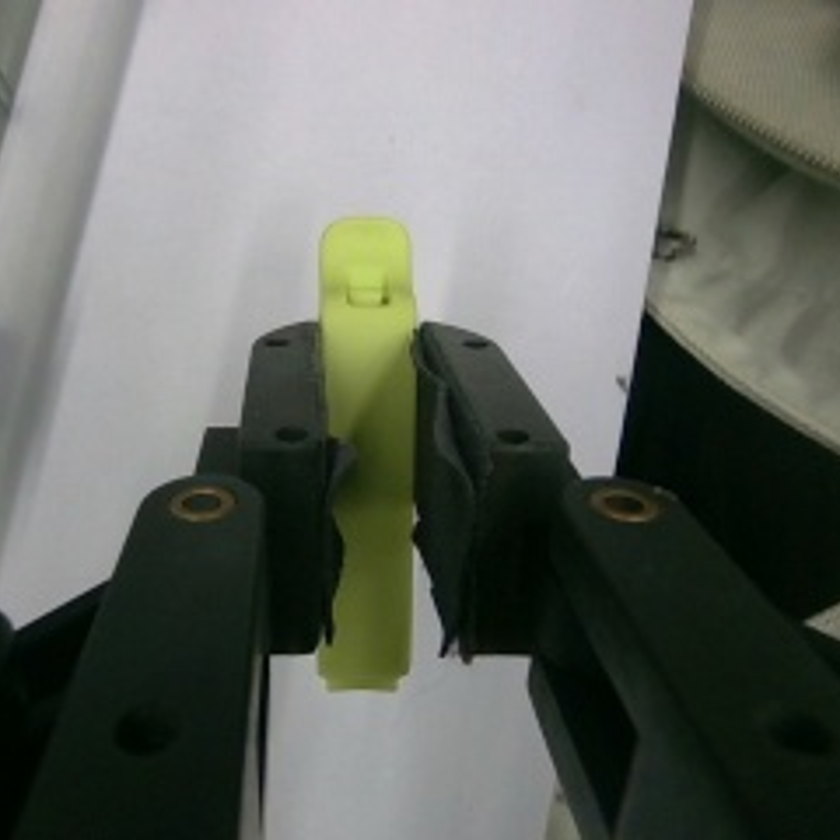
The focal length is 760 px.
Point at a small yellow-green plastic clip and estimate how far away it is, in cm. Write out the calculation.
Pixel: (365, 302)
Edges: (367, 218), (367, 687)
Size in pixels = 687 - 218 = 469 px
True size ≈ 6.1 cm
Distance from the camera = focal length × true size / size in pixels = 760 × 6.1 / 469 = 9.9 cm
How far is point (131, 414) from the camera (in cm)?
15.9
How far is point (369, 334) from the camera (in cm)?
9.5
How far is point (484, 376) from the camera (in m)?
0.093
